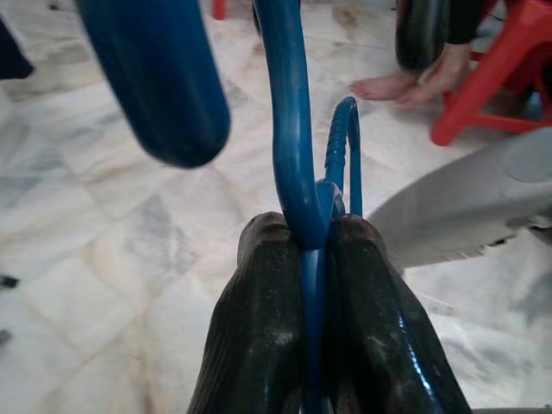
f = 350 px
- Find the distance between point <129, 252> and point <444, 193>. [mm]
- About 791 millimeters.
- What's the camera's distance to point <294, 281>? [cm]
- About 6.4 centimeters.
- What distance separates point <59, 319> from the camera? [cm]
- About 84.0 centimeters.
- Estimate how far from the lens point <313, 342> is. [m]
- About 0.068 meters.
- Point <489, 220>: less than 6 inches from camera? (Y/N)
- N.
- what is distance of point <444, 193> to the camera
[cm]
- About 35.8 centimeters.
